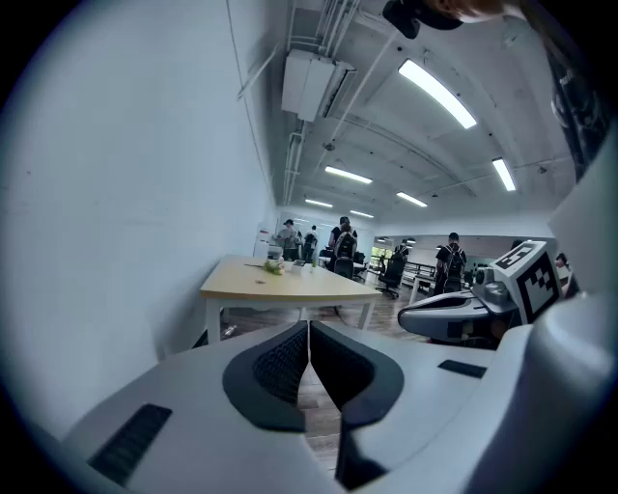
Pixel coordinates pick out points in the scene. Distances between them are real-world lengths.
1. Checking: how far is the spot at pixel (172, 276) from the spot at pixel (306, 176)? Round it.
about 515cm
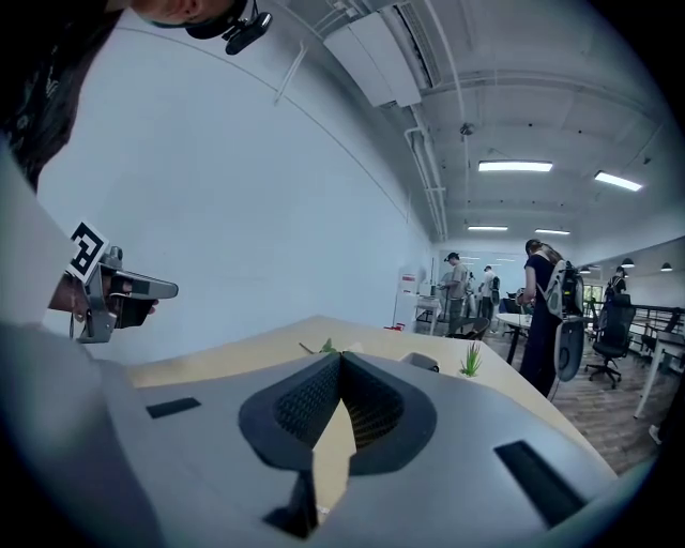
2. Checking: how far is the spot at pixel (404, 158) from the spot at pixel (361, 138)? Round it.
about 159cm
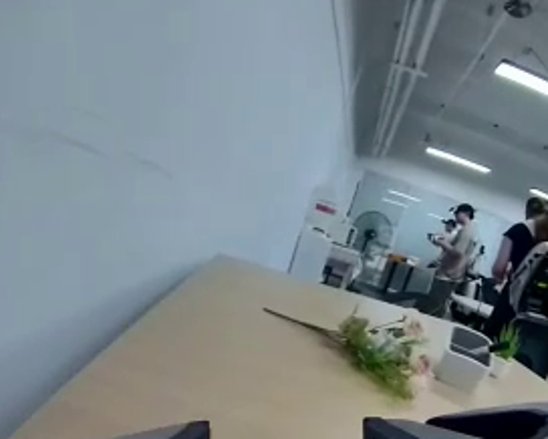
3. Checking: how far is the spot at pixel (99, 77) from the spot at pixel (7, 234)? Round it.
about 28cm
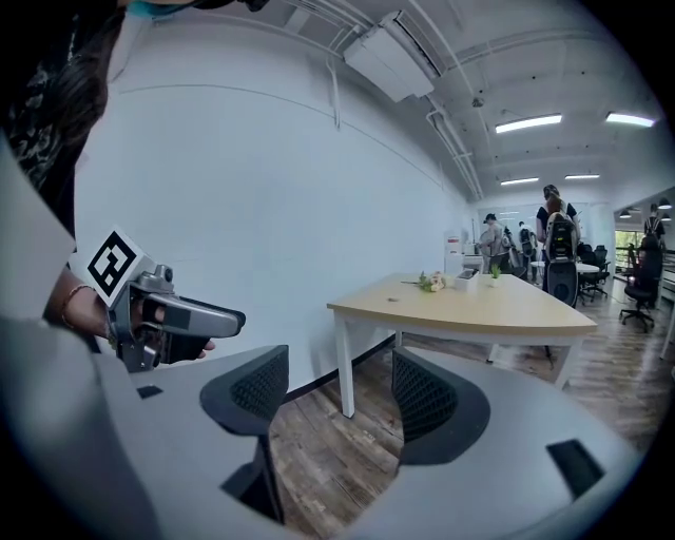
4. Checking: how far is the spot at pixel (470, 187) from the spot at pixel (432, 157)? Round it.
about 224cm
